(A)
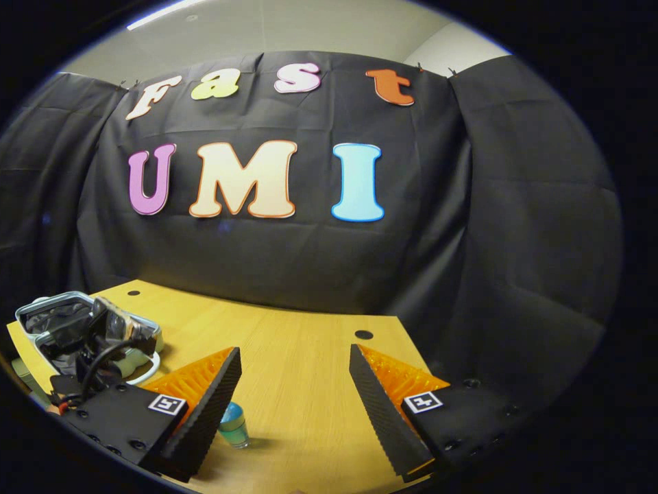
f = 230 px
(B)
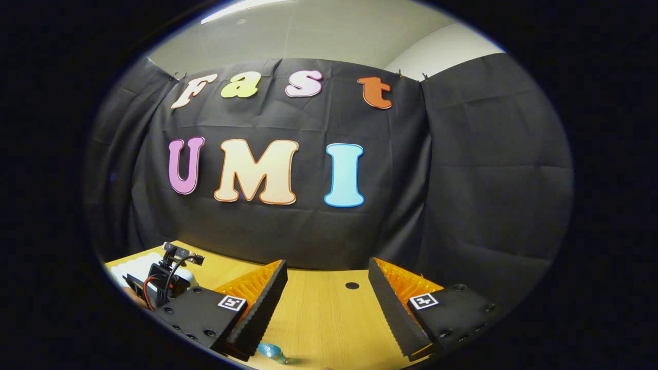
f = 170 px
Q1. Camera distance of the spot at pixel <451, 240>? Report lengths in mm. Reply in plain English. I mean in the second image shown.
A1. In camera coordinates, the spot at pixel <451, 240> has a depth of 603 millimeters.

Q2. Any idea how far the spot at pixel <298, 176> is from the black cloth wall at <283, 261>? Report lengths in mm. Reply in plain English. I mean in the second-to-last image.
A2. A string stretched from the spot at pixel <298, 176> to the black cloth wall at <283, 261> would measure 332 millimeters.

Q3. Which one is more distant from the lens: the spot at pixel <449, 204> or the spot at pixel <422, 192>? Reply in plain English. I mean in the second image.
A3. Of the pair the spot at pixel <449, 204> and the spot at pixel <422, 192>, the one farther out is the spot at pixel <422, 192>.

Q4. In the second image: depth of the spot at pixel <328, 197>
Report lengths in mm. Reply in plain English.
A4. The camera sees the spot at pixel <328, 197> at a depth of 710 millimeters.

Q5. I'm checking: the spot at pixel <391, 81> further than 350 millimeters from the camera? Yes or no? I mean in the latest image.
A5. yes

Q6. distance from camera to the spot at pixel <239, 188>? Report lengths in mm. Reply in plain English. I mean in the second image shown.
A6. Along the camera's viewing axis, the spot at pixel <239, 188> is 637 millimeters out.

